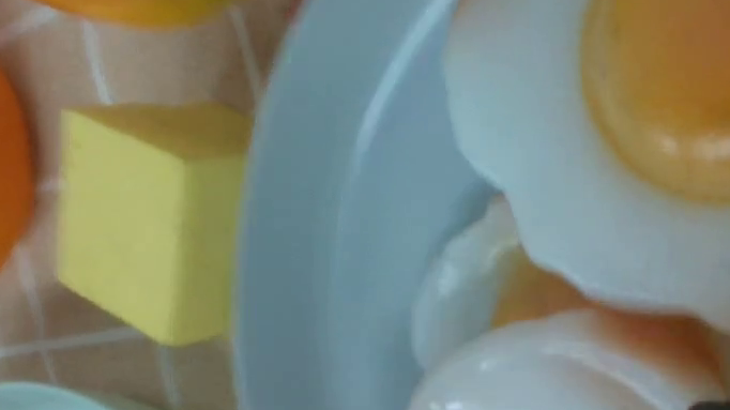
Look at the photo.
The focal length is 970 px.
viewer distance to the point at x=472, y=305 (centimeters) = 16
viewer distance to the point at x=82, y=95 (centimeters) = 23
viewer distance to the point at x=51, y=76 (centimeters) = 24
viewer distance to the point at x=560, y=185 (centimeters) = 14
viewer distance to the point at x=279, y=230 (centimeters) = 17
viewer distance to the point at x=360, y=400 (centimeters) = 18
